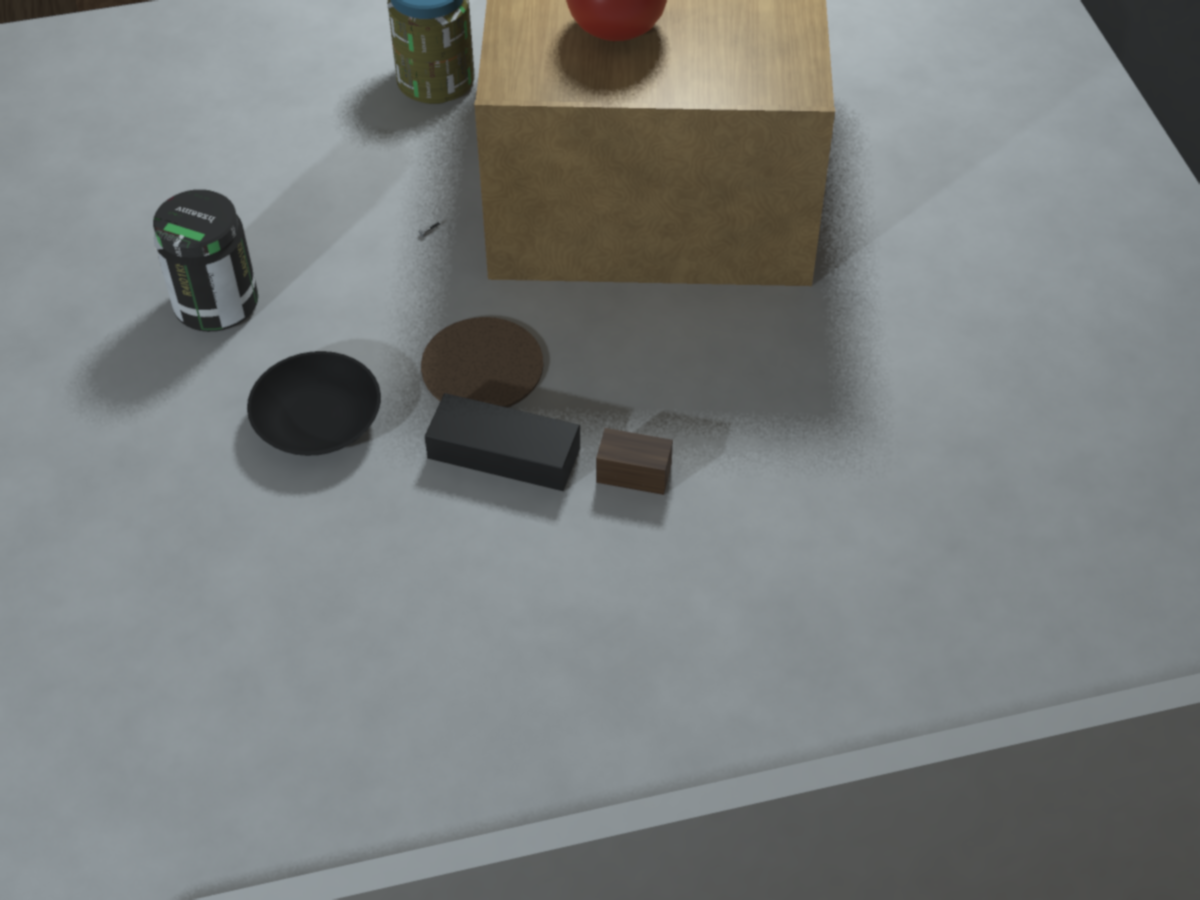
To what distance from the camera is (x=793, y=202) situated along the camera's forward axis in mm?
1458

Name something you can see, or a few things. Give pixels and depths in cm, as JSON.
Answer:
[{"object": "block", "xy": [634, 461], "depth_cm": 137.8}, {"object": "box", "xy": [503, 441], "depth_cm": 139.3}]

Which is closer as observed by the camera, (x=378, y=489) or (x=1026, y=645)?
(x=1026, y=645)

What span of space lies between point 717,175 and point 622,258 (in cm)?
12.5

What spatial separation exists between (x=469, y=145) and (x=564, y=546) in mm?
465

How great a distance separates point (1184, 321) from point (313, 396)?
2.437 ft

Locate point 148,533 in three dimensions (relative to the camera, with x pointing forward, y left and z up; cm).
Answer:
(137.7, 35.3, -6.5)

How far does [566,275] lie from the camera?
1.535 meters

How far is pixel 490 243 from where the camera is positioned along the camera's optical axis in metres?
1.507

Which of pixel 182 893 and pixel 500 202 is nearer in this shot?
pixel 182 893

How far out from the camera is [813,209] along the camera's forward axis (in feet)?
4.800

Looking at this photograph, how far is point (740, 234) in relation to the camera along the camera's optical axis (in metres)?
1.489

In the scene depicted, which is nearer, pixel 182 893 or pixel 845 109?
pixel 182 893

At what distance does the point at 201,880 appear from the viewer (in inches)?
47.25

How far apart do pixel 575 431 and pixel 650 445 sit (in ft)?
0.201

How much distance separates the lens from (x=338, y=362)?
1.460 m

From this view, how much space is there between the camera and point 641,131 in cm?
140.1

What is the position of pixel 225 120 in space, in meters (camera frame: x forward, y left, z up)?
(1.669, 0.355, 0.312)
